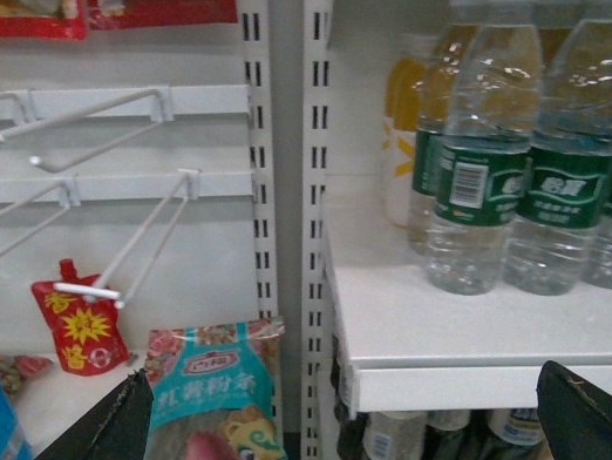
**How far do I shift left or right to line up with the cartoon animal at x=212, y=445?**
97 mm left.

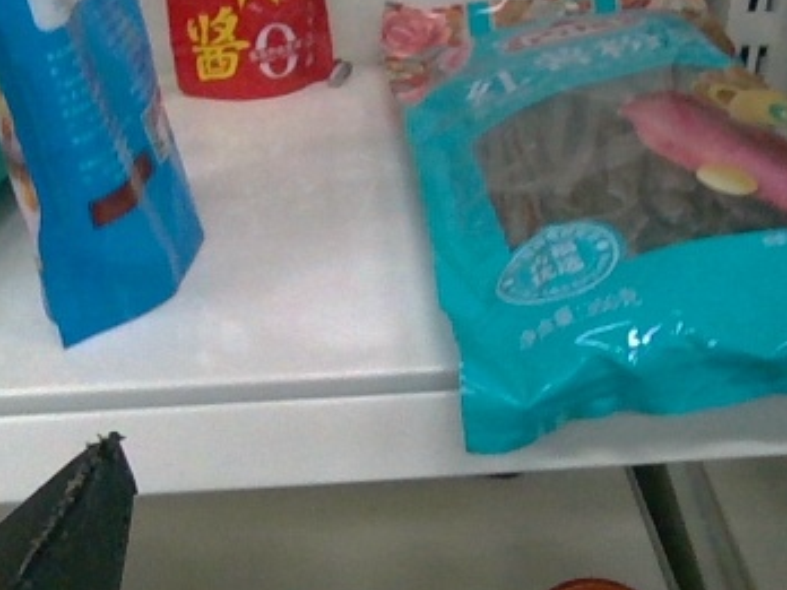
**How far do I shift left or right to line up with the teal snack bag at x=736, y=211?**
97 mm right.

